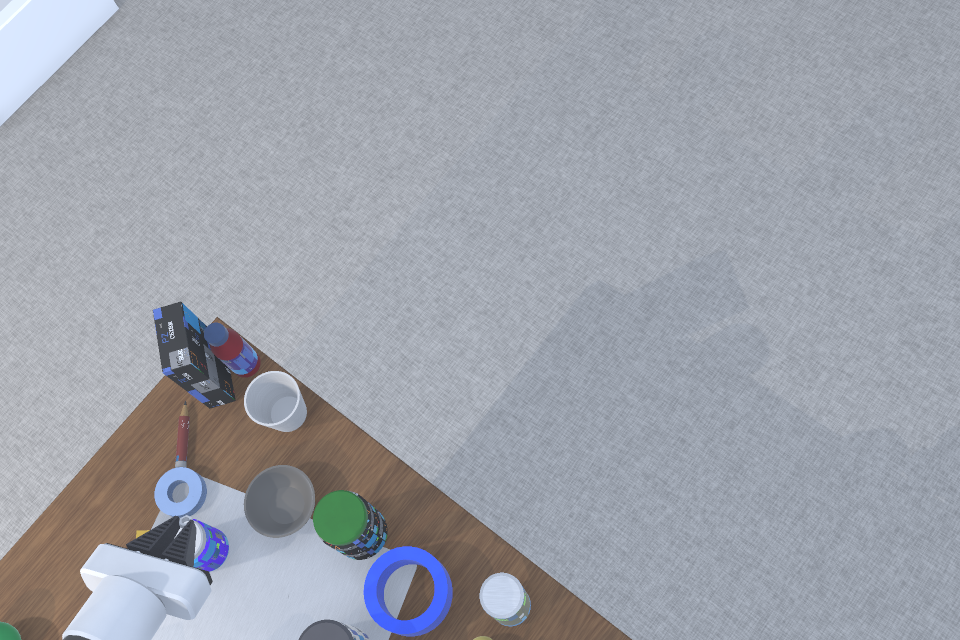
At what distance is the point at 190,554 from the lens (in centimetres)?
103.1

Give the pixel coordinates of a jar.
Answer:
[350,524]

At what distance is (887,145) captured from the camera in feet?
7.144

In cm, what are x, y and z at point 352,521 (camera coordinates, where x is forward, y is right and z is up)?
(122.8, -15.8, -25.0)

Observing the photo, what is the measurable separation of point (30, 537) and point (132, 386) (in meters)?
0.797

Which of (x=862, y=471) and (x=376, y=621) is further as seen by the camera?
(x=862, y=471)

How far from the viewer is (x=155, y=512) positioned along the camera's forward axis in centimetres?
139.5

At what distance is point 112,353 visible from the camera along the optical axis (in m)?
2.206

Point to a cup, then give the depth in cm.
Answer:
(275,401), 142.8 cm

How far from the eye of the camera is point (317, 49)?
244.2 cm

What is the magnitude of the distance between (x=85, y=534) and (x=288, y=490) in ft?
0.971

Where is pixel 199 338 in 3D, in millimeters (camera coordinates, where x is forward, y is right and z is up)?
(1353, -383, -25)

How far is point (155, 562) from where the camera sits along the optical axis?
100.2 cm

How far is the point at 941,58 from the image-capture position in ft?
7.349

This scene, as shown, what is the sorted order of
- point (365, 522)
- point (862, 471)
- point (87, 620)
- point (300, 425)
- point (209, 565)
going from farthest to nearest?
point (862, 471), point (300, 425), point (209, 565), point (365, 522), point (87, 620)

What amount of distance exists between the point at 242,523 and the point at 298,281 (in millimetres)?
924

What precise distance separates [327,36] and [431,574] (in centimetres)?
159.7

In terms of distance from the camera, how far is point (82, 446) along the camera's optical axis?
2134 millimetres

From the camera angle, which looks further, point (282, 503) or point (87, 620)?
point (282, 503)
